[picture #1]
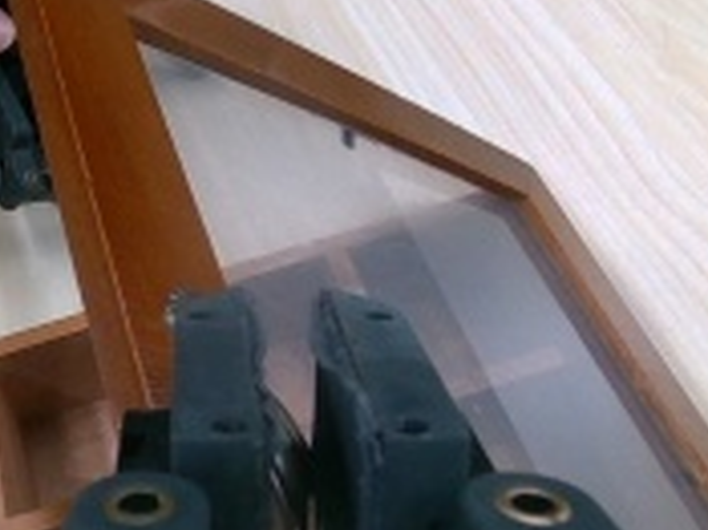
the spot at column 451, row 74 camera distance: 42.4 cm.
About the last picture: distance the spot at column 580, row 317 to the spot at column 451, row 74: 16.1 cm.
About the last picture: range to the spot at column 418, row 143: 30.8 cm.
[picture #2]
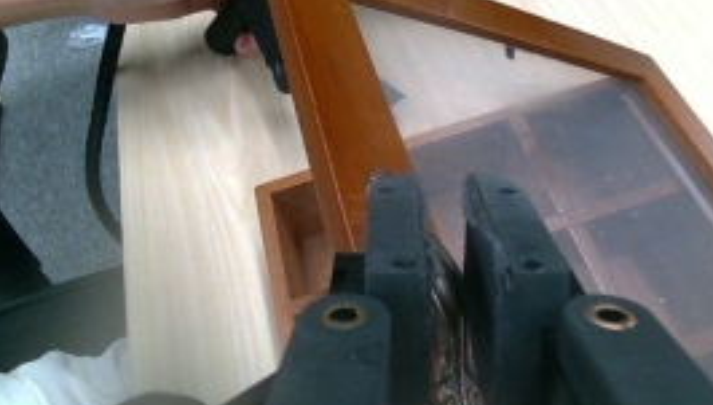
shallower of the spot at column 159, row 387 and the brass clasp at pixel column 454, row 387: The brass clasp at pixel column 454, row 387.
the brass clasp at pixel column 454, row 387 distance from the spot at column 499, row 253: 2.6 cm.
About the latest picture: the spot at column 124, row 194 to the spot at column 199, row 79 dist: 9.5 cm.
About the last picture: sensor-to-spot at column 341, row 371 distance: 6.2 cm.
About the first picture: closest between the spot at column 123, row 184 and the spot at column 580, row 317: The spot at column 123, row 184.
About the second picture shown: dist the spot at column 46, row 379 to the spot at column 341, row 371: 39.9 cm.
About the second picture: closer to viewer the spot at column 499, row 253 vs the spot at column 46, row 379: The spot at column 499, row 253.
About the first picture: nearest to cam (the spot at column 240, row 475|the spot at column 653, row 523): The spot at column 240, row 475.
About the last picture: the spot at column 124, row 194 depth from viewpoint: 36.1 cm.
